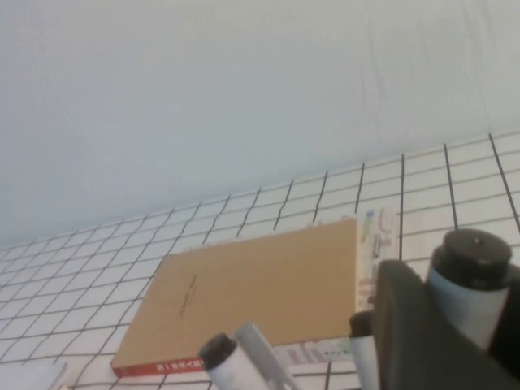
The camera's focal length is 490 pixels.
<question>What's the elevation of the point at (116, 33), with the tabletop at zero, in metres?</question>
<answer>0.256 meters</answer>
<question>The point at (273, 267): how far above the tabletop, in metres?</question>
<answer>0.023 meters</answer>
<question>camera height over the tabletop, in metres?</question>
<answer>0.260 meters</answer>
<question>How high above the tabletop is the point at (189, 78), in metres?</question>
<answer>0.175 meters</answer>
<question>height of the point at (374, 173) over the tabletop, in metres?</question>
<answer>0.000 meters</answer>
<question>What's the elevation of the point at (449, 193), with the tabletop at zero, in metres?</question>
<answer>0.000 meters</answer>
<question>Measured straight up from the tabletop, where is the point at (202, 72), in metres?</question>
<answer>0.176 meters</answer>
